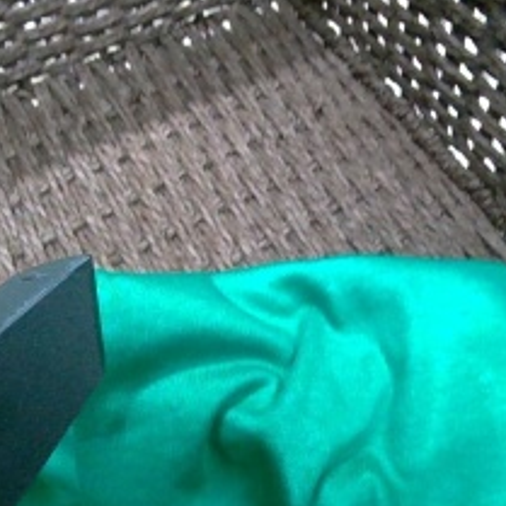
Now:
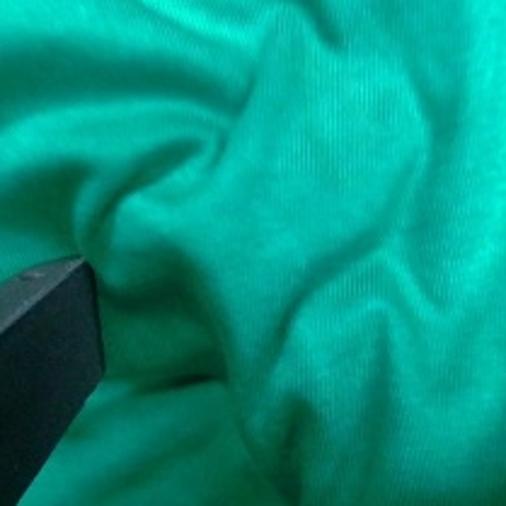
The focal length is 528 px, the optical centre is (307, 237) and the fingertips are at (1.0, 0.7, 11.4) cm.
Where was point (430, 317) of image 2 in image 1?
[400, 484]
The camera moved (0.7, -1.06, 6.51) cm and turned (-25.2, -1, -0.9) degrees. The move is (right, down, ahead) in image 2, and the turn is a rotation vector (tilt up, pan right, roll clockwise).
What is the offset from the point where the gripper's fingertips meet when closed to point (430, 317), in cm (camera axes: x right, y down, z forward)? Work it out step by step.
In image 1: (400, 484)
Lens distortion: small
Corrected for the turn = (400, 484) rotated by (25.2, 1, 0.9) degrees = (399, 237)
Disparity in y = 237 - 317 = -80 px
Pixels from centre = 237 - 237 = 0 px
Depth = (focal length * move down - pixels from centre * move ahead) / disparity = (528 * (-1.06) - 0 * 6.51) / (-80) = (-559.68 - 0) / (-80) = -559.68 / (-80) = 7.0 cm
Right of the camera = (x - centre x) * depth / focal length = (430 - 307) * 7.0 / 528 = 1.6 cm
Down from the camera = (y - centre y) * depth / focal length = (317 - 237) * 7.0 / 528 = 1.1 cm
From the fingertips = (right, down, depth) - fingertips = (1.6, 1.1, 7.0) - (1.0, 0.7, 11.4) = (0.6, 0.4, -4.4) cm
Between the fingers? maybe
